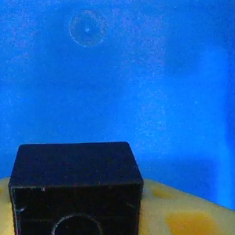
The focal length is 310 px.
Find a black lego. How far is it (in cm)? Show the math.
Position in the image: (76, 200)
Edges: (12, 204), (140, 204)
Size in pixels = 140 - 12 = 128 px
Real size ≈ 3.0 cm
Depth = focal length * real size / size in pixels = 310 * 3.0 / 128 = 7.3 cm
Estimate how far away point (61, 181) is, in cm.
7.5
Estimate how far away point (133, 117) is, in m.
0.14
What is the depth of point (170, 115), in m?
0.14
